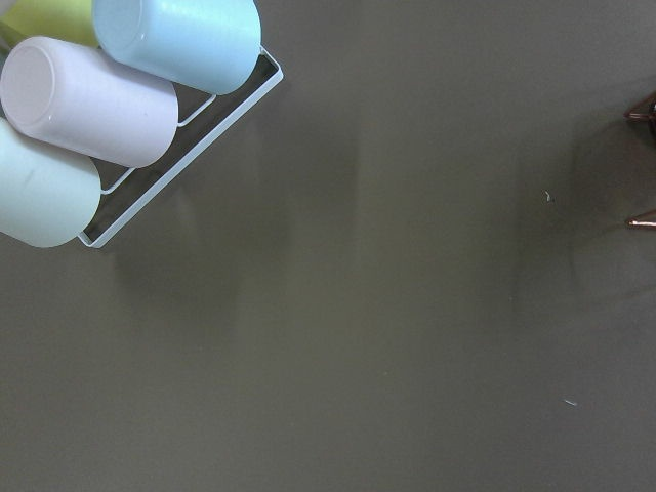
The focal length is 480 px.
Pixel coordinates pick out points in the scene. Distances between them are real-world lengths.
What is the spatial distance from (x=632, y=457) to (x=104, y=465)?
1.399 ft

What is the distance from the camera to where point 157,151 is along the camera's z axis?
1.083 ft

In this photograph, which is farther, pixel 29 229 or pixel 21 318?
pixel 21 318

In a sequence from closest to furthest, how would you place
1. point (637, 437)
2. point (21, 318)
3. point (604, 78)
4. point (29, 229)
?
point (29, 229) < point (637, 437) < point (604, 78) < point (21, 318)

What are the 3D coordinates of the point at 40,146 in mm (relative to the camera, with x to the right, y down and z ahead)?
(-176, -63, 291)

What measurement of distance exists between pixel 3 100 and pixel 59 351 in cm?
23.1

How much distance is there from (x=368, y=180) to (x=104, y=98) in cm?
21.1

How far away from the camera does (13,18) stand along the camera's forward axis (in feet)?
1.036

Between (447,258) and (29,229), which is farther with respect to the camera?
(447,258)

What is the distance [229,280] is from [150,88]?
0.550ft

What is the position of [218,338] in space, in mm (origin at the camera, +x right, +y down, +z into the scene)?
(-93, 77, 406)

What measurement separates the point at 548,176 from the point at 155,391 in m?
0.376

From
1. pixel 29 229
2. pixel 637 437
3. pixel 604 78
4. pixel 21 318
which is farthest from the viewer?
pixel 21 318

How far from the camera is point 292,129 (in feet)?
1.377

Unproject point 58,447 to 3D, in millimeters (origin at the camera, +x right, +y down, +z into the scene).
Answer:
(-232, 171, 408)

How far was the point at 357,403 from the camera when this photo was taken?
389 millimetres

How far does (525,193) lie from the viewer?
394mm

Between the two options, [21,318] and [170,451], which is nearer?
[170,451]

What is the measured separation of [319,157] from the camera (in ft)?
1.359

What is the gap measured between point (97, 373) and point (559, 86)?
1.522 ft

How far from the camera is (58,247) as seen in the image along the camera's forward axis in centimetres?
42.9

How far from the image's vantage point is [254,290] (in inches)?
16.03

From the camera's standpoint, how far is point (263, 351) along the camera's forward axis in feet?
1.314
